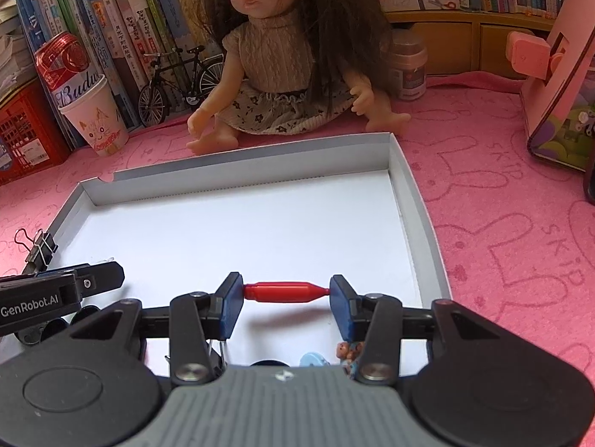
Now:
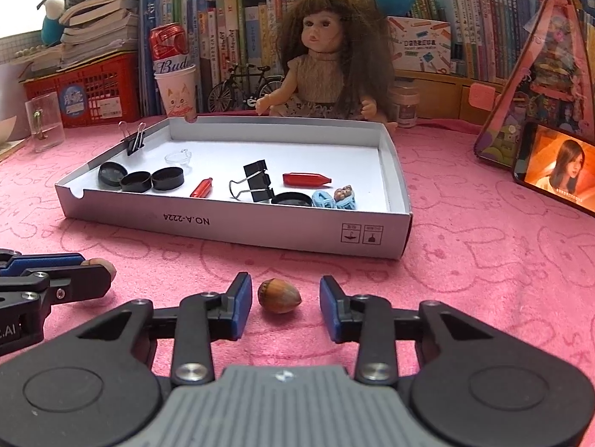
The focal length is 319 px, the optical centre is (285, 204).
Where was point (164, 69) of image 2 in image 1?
[65, 99]
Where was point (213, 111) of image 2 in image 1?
[147, 124]
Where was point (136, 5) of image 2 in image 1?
[19, 23]
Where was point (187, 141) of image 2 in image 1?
[116, 206]
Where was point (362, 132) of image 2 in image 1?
[360, 150]
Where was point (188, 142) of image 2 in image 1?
[117, 208]
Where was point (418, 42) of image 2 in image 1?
out of view
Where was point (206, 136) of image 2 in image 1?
[134, 196]
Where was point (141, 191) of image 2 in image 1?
hidden
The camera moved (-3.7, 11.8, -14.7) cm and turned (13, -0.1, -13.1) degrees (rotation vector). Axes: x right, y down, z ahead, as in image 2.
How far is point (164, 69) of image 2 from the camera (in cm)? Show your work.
Same point in image 1: (65, 99)
Lens distortion: too large to triangulate
Depth by eye ≈ 49.0 cm
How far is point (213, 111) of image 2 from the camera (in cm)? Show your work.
Same point in image 1: (147, 124)
Lens distortion: too large to triangulate
Depth by eye ≈ 58.9 cm
